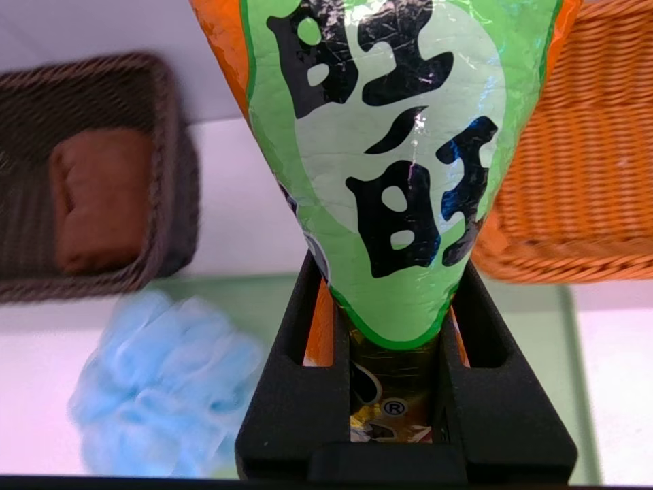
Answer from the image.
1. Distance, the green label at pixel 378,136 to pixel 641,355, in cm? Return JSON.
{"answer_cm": 34.6}
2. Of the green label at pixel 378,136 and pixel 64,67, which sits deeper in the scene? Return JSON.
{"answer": "pixel 64,67"}
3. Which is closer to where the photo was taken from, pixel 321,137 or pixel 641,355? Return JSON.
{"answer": "pixel 321,137"}
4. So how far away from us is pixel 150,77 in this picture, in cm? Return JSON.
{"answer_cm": 36.6}
